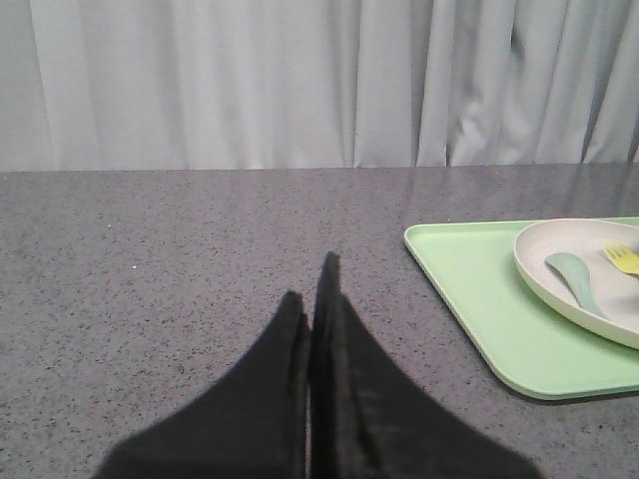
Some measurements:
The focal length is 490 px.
nearer of the spot at (407, 274) and the spot at (591, 31) = spot at (407, 274)
the spot at (311, 252) range from camera (cm) = 54.3
more remote of the spot at (411, 131) and the spot at (6, 286) = spot at (411, 131)
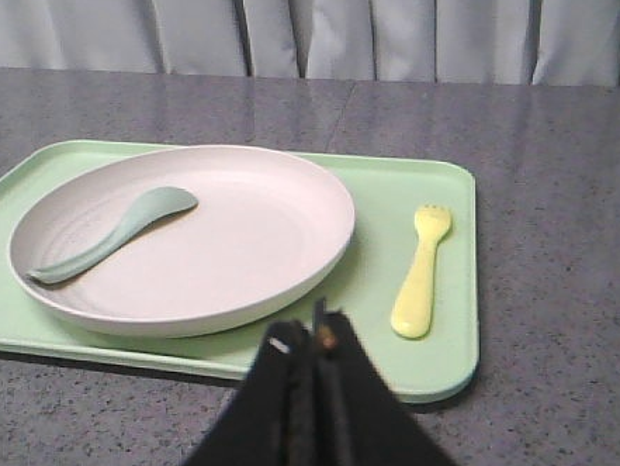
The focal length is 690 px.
nearer of the spot at (601, 320) and the spot at (51, 14) = spot at (601, 320)
the spot at (541, 211) range from camera (cm) = 51.6
more remote of the spot at (353, 306) and the spot at (249, 434) = spot at (353, 306)
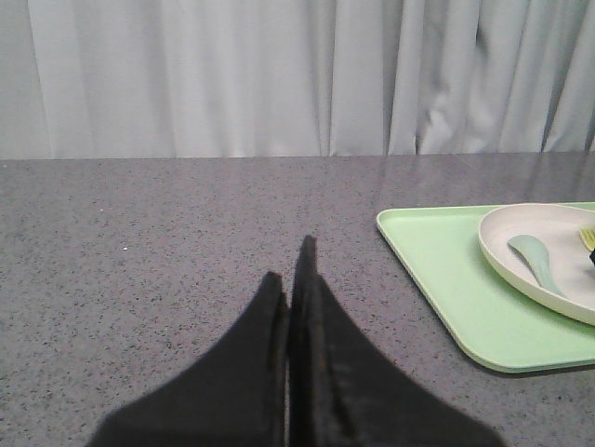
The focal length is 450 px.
nearer of the spot at (269, 371) and the spot at (257, 150) = spot at (269, 371)
the spot at (258, 264) range from camera (cm) = 48.3
more remote of the spot at (26, 28) and the spot at (193, 291) = spot at (26, 28)
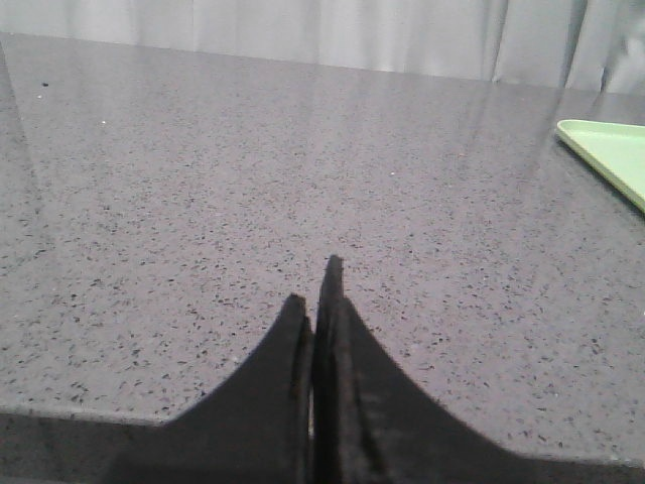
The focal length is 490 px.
nearer of the spot at (332, 297) and the spot at (495, 354) = spot at (332, 297)
the spot at (164, 162) range from camera (cm) = 37.1
more remote of the spot at (200, 186) and the spot at (542, 307) = spot at (200, 186)
